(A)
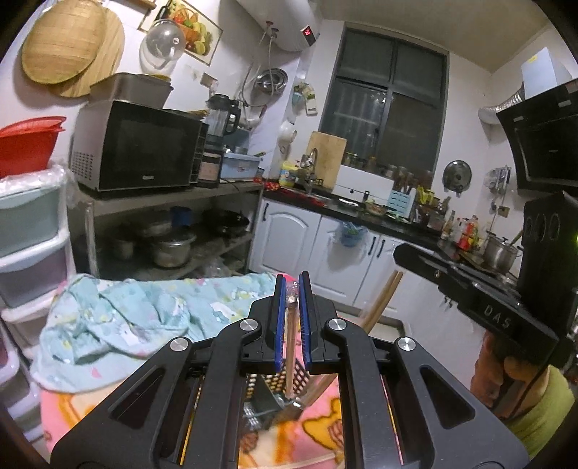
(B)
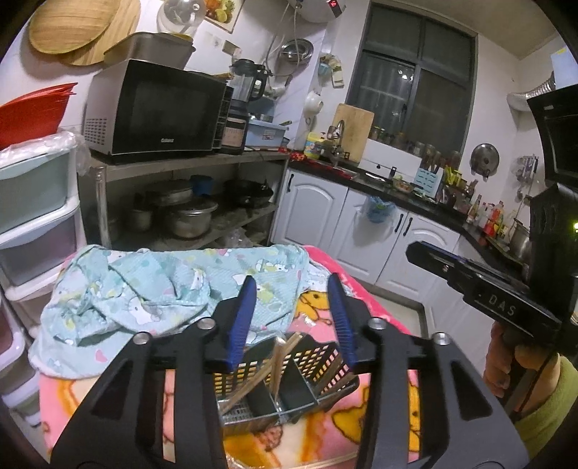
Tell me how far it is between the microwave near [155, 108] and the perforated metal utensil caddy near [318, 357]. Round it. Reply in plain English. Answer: I'd say 68 centimetres.
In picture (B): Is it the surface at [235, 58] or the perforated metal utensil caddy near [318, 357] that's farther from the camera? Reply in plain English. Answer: the surface at [235, 58]
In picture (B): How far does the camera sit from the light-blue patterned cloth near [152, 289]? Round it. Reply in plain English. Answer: 36 centimetres, roughly.
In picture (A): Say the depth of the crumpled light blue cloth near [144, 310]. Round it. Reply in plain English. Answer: That's 39 centimetres.
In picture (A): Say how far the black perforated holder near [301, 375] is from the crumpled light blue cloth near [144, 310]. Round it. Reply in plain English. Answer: Just about 35 centimetres.
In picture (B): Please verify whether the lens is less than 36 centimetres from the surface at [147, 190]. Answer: no
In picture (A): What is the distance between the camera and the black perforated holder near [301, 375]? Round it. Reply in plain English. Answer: That's 29 centimetres.
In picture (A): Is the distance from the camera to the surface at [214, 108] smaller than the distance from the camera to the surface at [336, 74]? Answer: yes
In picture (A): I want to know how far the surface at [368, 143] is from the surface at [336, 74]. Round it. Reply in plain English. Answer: About 79 centimetres apart.
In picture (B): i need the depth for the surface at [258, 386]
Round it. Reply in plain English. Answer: It's roughly 22 centimetres from the lens.
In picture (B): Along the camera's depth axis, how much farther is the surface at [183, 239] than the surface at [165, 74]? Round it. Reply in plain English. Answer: Roughly 42 centimetres farther from the camera.
